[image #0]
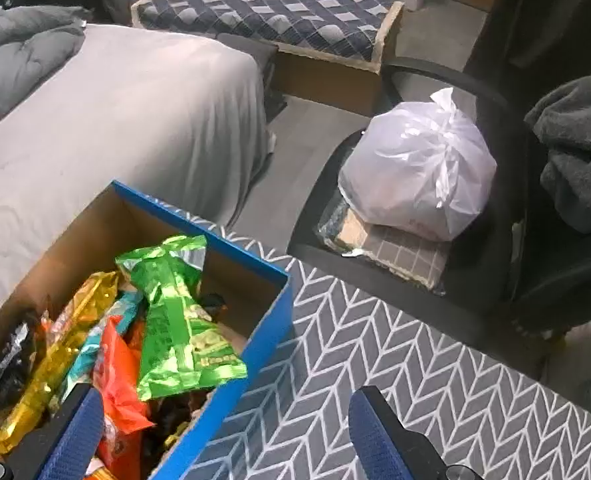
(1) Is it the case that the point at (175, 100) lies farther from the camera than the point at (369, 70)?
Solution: no
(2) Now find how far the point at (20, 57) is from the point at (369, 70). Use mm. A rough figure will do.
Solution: 1222 mm
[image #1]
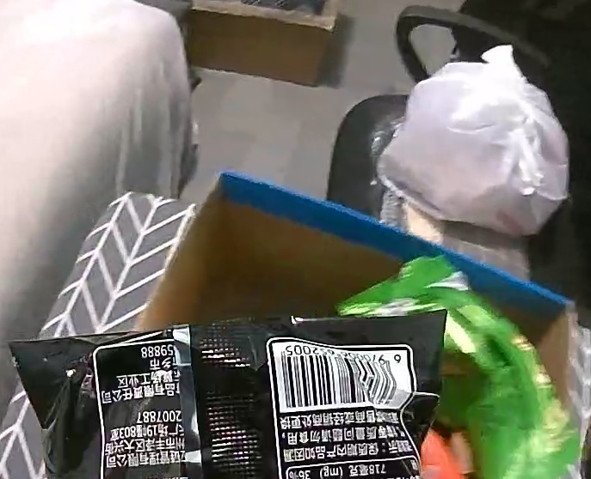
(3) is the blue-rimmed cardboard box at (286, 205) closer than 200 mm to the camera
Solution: no
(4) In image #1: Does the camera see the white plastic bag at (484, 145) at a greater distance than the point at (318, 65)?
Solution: no
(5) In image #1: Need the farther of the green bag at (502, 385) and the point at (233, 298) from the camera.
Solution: the point at (233, 298)
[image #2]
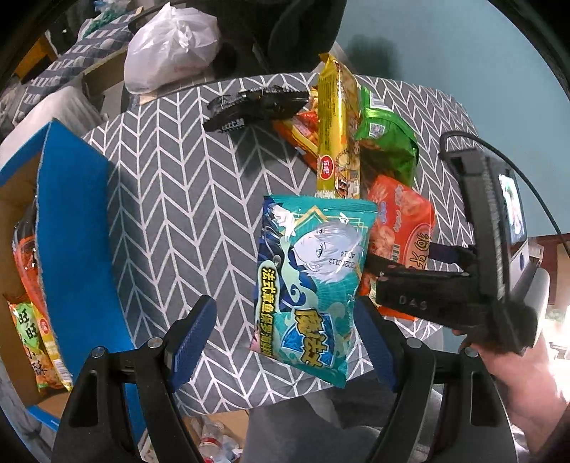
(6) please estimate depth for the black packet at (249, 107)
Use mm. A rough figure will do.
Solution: 152 mm
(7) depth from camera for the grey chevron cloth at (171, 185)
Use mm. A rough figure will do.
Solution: 199 mm
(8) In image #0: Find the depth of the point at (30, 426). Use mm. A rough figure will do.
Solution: 296 mm
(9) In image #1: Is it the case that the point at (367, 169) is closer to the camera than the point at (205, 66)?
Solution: yes
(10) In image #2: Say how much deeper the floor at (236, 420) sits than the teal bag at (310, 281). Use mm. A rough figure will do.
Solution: 636 mm
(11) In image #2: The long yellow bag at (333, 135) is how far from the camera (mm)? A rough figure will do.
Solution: 162 mm
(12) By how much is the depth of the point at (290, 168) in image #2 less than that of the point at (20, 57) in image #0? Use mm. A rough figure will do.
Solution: 834 mm
